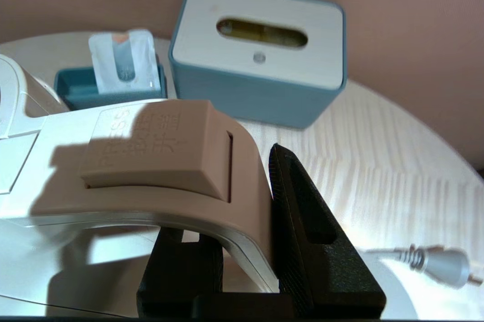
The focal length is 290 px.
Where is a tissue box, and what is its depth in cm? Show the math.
Location: (257, 49)
Edge pixels: (170, 63), (346, 63)
Span in the image = 346 − 170 = 176 px
Physical span ≈ 16.5 cm
Depth = focal length × physical span / span in the image = 290 × 16.5 / 176 = 27.2 cm
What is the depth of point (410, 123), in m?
0.37
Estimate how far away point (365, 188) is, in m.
0.33
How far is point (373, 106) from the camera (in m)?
0.37
